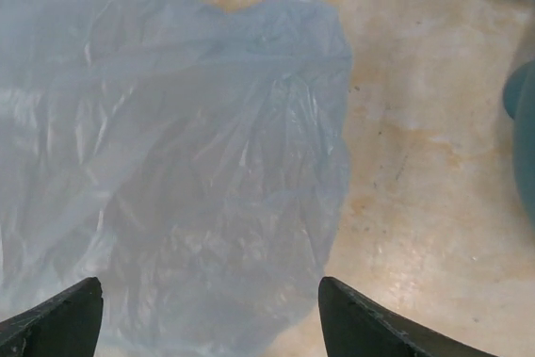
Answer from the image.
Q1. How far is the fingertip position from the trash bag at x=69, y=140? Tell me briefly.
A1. Close to 191 mm.

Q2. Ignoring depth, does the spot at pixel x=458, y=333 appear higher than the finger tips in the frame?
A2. No.

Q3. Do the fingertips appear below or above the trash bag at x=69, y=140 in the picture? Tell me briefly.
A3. In the picture, the fingertips are below the trash bag at x=69, y=140.

